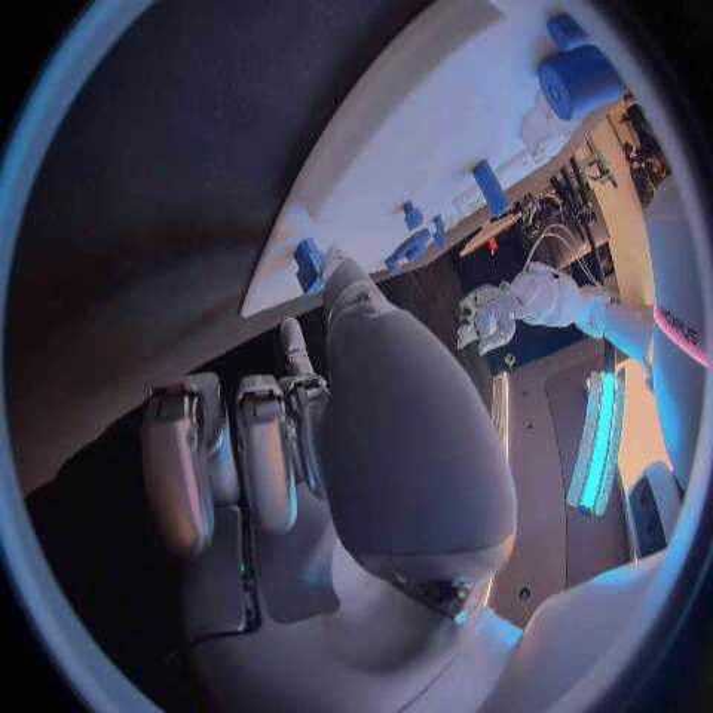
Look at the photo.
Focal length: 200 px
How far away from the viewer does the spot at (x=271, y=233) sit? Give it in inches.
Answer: The camera is 4.1 in from the spot at (x=271, y=233).
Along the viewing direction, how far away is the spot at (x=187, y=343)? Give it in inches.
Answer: Close to 5.7 in.
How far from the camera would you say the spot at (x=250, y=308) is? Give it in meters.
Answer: Close to 0.160 m.
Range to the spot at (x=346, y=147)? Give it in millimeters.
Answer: 66 mm or so.
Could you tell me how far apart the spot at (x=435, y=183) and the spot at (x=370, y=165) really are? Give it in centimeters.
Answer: About 7.7 cm, straight-line.
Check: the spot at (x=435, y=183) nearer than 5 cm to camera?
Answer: no
